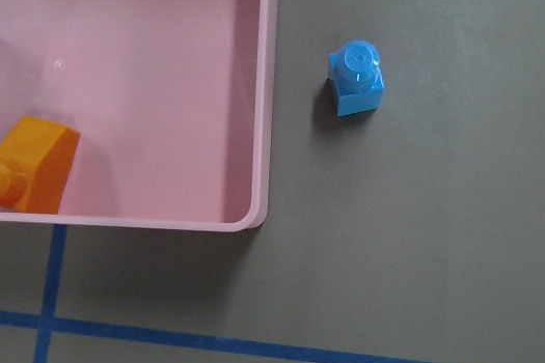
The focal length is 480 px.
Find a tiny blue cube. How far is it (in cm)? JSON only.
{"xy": [356, 76], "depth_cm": 29.8}
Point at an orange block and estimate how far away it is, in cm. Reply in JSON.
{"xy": [37, 150], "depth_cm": 31.1}
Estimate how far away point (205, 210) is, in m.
0.340
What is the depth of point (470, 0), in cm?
35.8
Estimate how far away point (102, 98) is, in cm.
34.6
